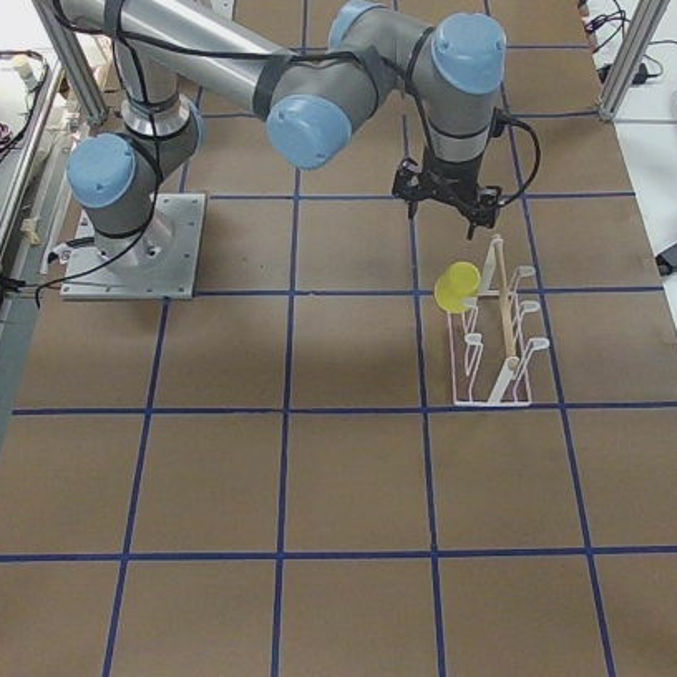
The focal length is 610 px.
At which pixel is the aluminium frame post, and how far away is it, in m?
(629, 63), 1.273 m
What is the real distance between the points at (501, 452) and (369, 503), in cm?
23.8
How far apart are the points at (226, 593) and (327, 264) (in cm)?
61.5
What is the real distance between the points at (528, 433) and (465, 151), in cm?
53.2
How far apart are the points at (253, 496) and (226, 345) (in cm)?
28.3
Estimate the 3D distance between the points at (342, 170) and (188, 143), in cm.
35.5
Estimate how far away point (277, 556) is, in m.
0.945
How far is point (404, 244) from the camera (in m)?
1.235
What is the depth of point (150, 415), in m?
1.059
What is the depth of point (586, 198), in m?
1.296
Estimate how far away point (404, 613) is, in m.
0.906
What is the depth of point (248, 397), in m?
1.076
